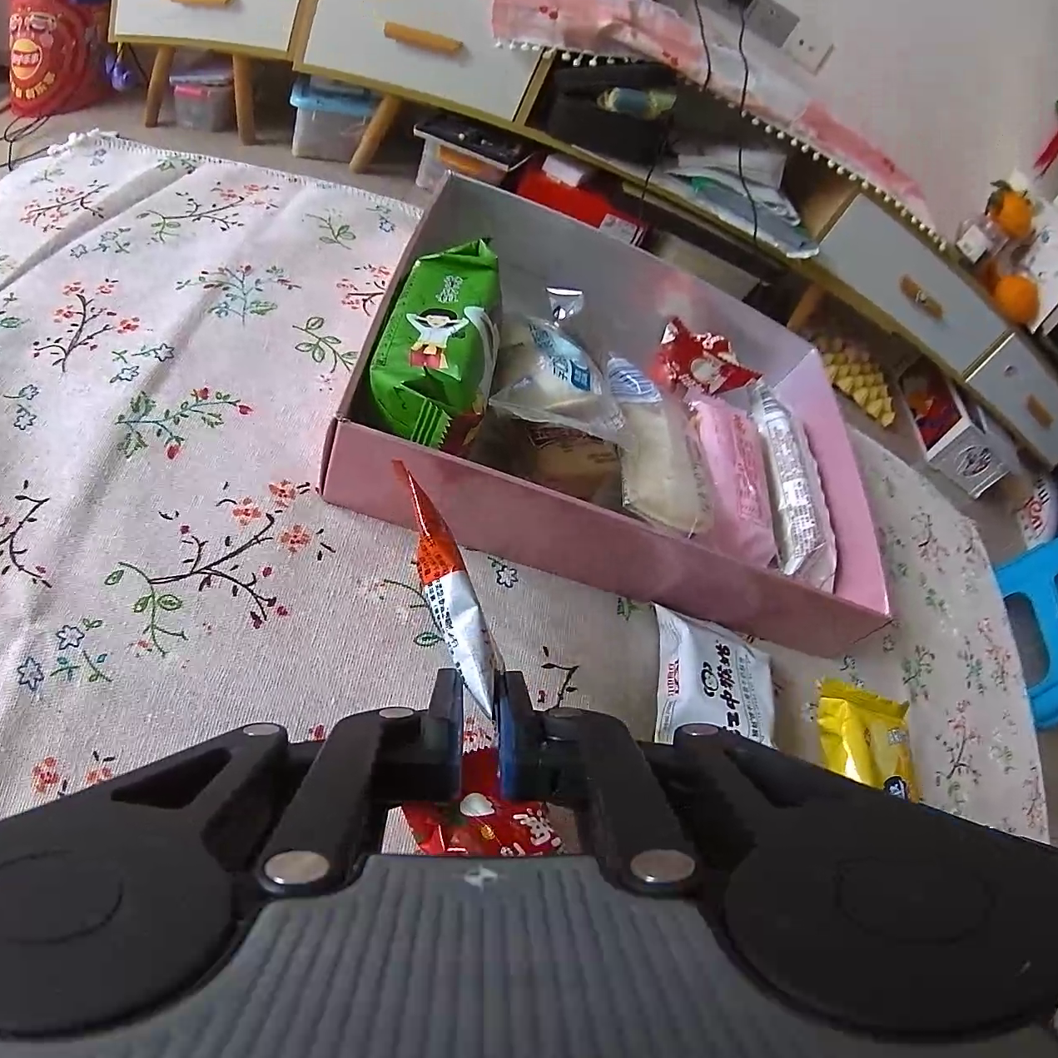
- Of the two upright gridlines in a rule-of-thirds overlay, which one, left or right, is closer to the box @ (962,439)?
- Right
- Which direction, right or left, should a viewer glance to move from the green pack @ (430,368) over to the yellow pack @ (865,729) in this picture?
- Right
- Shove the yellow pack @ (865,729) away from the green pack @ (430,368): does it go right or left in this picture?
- Right
